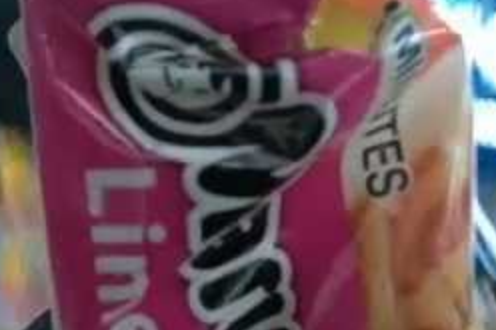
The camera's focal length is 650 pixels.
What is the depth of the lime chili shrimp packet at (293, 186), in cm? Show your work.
Actual size ~ 4.2 cm
Endpoints: (41, 186), (471, 186)
Apparent size = 471 - 41 = 430 px
Depth = focal length * actual size / apparent size = 650 * 4.2 / 430 = 6.3 cm
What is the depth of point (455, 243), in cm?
6.3
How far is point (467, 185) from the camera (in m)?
0.064
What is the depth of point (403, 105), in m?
0.063
